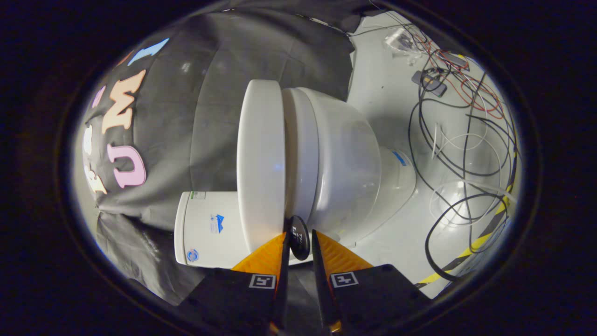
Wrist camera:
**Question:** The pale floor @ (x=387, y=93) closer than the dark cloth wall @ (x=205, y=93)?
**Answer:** yep

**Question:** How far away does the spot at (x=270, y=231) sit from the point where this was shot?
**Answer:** roughly 12.2 centimetres

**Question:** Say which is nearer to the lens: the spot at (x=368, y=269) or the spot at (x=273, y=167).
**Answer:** the spot at (x=368, y=269)

